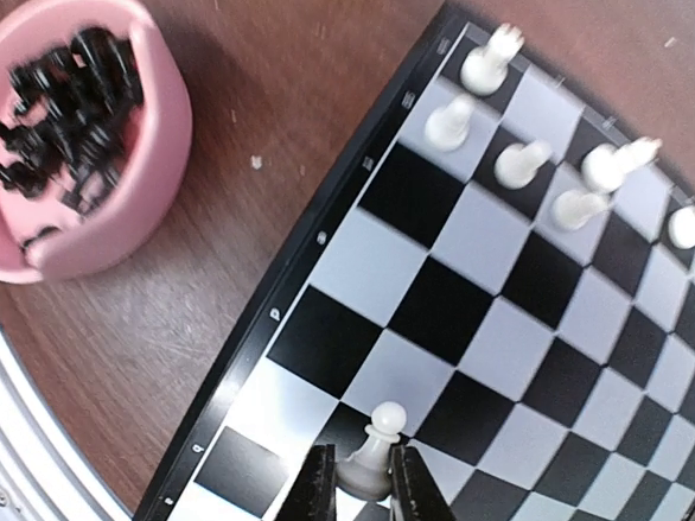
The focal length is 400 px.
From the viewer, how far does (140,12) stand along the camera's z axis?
12.1 centimetres

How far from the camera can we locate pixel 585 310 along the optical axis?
0.147m

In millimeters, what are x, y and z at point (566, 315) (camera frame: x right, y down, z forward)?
(89, 23, 146)

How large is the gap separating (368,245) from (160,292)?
0.290 ft

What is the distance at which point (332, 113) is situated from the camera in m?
0.163

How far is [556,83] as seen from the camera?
0.152m

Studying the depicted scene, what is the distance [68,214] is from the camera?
145mm

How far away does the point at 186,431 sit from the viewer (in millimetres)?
139

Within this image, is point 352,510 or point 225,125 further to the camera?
point 225,125

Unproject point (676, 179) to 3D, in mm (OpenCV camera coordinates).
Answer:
(167, -40, 153)

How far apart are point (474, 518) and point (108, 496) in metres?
0.171

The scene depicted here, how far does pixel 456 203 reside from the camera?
14.6 cm

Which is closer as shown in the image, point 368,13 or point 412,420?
point 412,420

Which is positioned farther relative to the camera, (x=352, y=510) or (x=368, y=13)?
(x=368, y=13)

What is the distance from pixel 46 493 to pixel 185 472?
103 mm

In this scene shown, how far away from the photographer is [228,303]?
0.157 metres

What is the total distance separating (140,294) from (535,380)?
167 mm

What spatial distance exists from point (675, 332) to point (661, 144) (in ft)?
0.342

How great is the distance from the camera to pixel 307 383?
0.141 metres

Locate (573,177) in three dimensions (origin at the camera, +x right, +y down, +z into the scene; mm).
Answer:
(95, -35, 149)

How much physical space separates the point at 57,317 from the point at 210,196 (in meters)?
0.095
